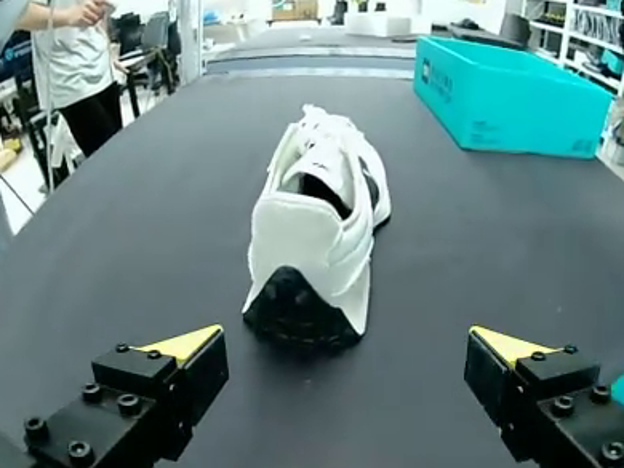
[INFO] the white shoe @ (316, 210) depth (from camera): 17.8 centimeters
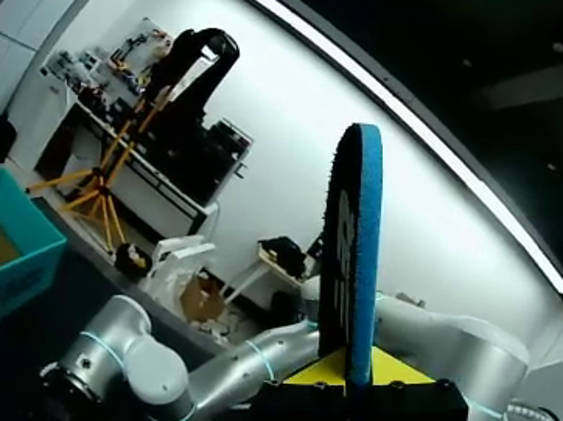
[INFO] the insole @ (361, 294) depth (from camera): 8.6 centimeters
